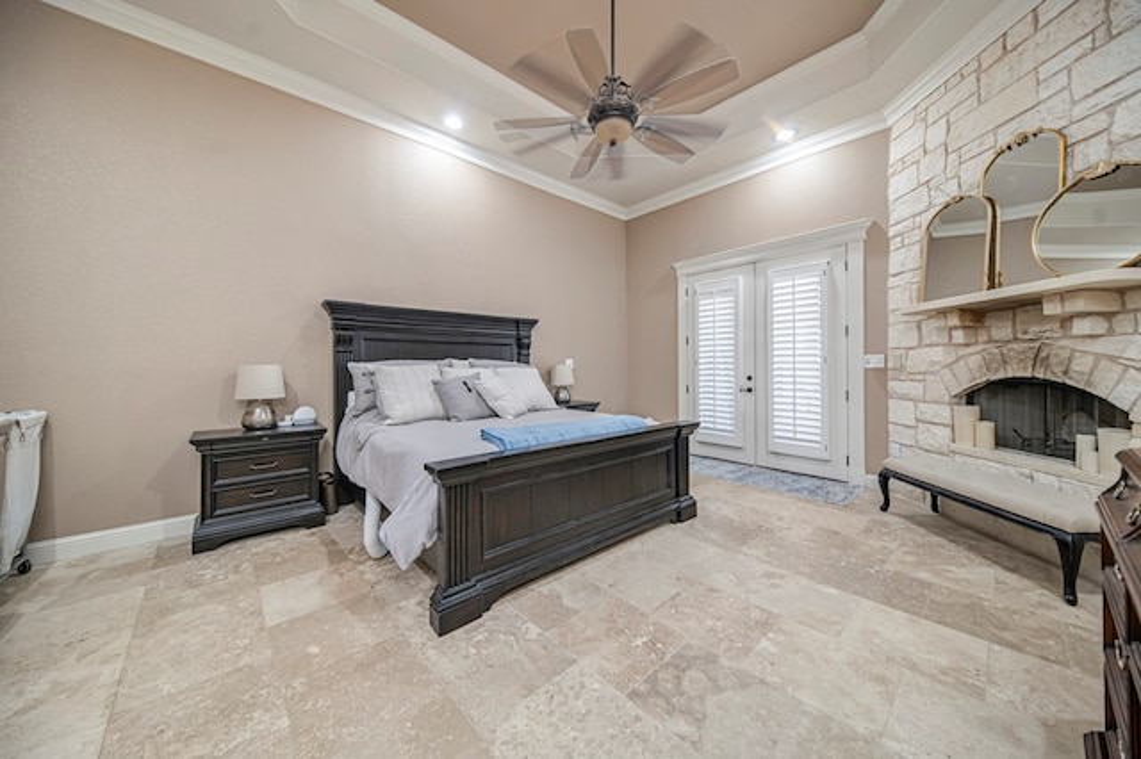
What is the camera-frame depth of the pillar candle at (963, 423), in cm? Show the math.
Opposite edges: (965, 404), (965, 446)
Physical span across the view ≈ 31.0 cm
Span in the image = 446 - 404 = 42 px
Focal length ≈ 410 px
Depth = focal length × physical span / span in the image = 410 × 31.0 / 42 = 302.6 cm
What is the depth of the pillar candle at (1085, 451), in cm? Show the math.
Opposite edges: (1086, 434), (1086, 472)
Physical span across the view ≈ 21.9 cm
Span in the image = 472 - 434 = 38 px
Depth = focal length × physical span / span in the image = 410 × 21.9 / 38 = 236.3 cm
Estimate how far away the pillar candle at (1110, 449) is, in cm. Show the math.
Opposite edges: (1112, 427), (1112, 476)
Physical span across the view ≈ 27.0 cm
Span in the image = 476 - 427 = 49 px
Depth = focal length × physical span / span in the image = 410 × 27.0 / 49 = 225.9 cm
